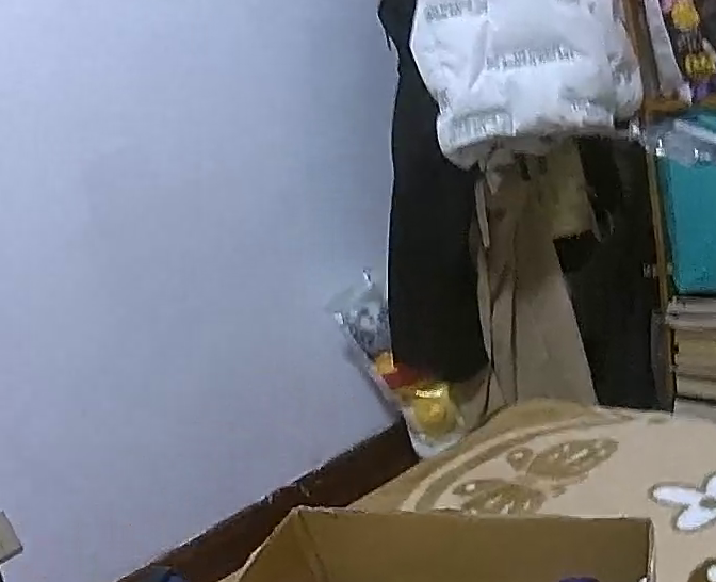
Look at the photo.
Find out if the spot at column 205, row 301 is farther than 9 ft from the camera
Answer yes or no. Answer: No
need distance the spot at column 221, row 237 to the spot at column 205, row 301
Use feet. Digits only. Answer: 0.4
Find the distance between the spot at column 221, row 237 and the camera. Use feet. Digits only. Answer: 4.3
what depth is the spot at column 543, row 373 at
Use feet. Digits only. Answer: 4.3
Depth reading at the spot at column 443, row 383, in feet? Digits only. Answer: 4.4
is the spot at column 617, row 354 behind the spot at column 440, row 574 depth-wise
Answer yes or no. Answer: Yes
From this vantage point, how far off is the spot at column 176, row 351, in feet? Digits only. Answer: 4.1
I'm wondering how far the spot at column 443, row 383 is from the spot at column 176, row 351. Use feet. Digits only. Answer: 1.8
